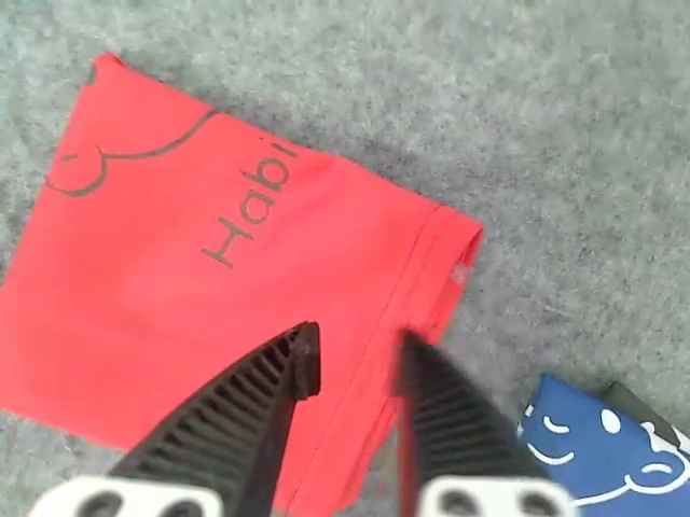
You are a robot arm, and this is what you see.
[INFO] the red shirt at x=217, y=291 camera distance (inches): 8
[INFO] camera-to-spot at x=374, y=241 distance (inches): 8
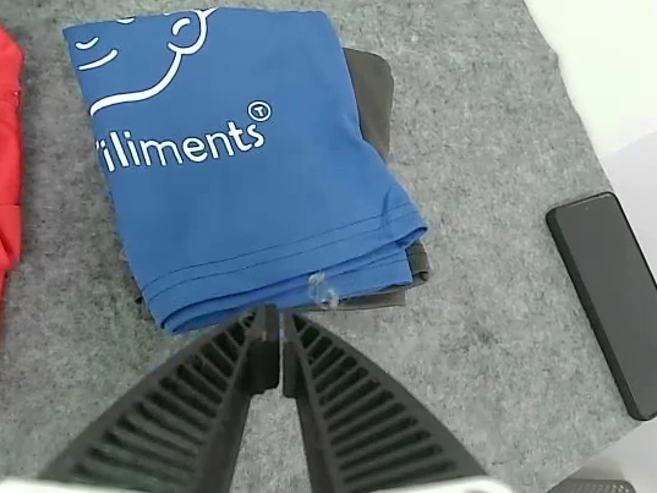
[INFO] the dark folded shirt at x=377, y=92 camera distance (inches): 13
[INFO] camera-to-folded blue shirt at x=228, y=147 distance (inches): 11
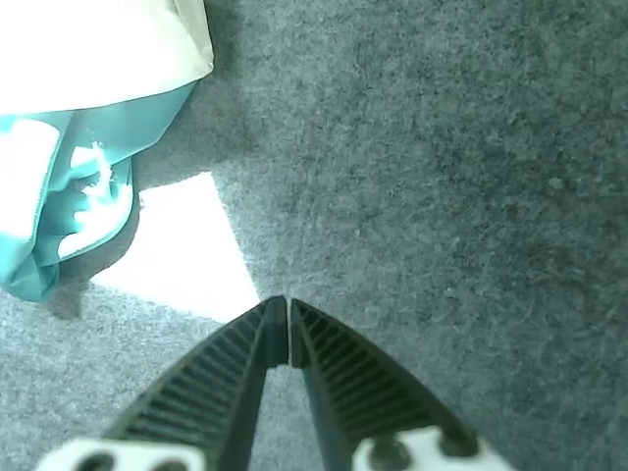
[INFO] the crumpled teal fabric garment at x=59, y=196 camera distance (inches): 9
[INFO] camera-to-spot at x=496, y=50 distance (inches): 9
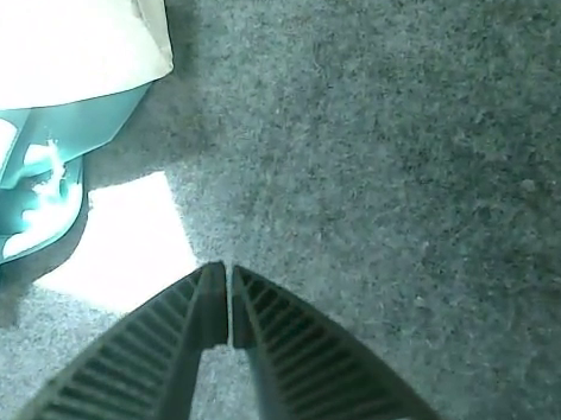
[INFO] the cream shirt at x=11, y=0 camera distance (inches): 8
[INFO] camera-to-spot at x=6, y=152 distance (inches): 10
